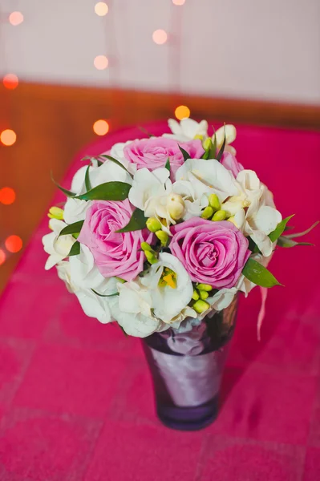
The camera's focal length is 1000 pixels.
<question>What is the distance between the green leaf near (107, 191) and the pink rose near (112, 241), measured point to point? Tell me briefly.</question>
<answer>Close to 1.4 inches.</answer>
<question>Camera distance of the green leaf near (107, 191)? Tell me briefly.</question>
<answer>The green leaf near (107, 191) sits about 28.8 inches away.</answer>
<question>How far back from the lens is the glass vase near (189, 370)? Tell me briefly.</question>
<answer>32.8 inches, roughly.</answer>
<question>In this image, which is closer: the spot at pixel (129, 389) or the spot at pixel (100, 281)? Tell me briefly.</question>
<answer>Should be the spot at pixel (100, 281).</answer>
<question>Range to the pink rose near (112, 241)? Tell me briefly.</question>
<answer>28.9 inches from the camera.</answer>
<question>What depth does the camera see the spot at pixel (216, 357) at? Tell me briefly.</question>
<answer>Looks like 32.9 inches.</answer>
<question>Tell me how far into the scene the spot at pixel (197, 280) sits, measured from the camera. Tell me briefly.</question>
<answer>28.5 inches.</answer>
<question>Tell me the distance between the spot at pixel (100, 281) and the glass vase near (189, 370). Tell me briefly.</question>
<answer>It's about 5.4 inches.</answer>
